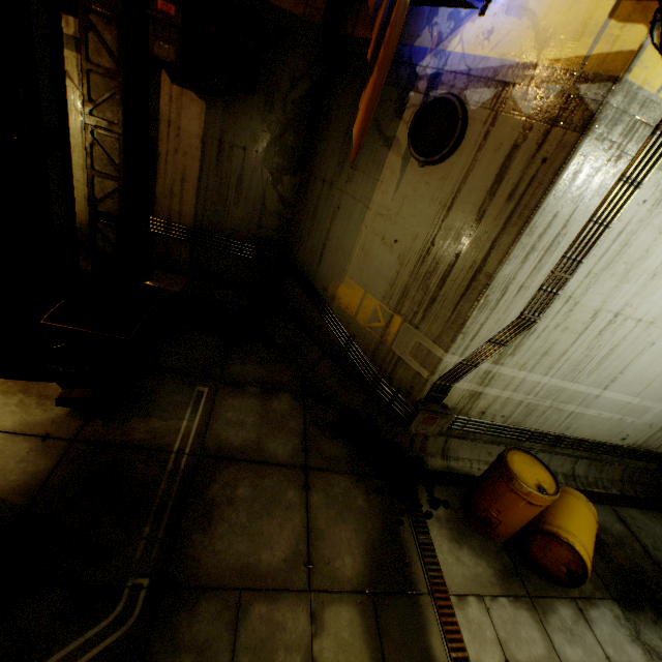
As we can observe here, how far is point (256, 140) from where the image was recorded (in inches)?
238

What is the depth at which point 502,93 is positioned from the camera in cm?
379

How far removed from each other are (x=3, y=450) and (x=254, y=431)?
9.48ft

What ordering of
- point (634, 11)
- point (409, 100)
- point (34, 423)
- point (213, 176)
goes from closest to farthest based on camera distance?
point (634, 11) < point (34, 423) < point (409, 100) < point (213, 176)

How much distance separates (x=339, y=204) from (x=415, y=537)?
17.4 ft

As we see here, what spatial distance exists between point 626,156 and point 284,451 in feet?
17.9

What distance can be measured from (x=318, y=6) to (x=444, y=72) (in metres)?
2.57

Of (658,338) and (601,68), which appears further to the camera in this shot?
(658,338)

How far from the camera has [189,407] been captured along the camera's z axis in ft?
16.7

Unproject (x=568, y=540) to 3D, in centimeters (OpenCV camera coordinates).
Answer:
(309, 272, 430)

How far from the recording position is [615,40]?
3.07 metres

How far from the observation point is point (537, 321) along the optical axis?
4.51 metres

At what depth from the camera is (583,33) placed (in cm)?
322

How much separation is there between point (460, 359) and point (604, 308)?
2.02 m

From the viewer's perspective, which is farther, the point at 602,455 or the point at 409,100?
the point at 602,455

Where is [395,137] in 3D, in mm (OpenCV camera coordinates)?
(947, -2840, 4848)

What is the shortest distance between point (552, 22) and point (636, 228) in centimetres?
242

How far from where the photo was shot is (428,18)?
4.27 metres

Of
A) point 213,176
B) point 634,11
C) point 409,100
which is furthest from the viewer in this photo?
point 213,176

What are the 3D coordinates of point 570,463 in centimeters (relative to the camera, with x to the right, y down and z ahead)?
(473, 263, 654)

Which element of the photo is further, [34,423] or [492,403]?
[492,403]

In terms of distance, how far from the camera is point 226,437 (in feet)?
15.9

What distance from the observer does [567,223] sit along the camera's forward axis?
381 centimetres
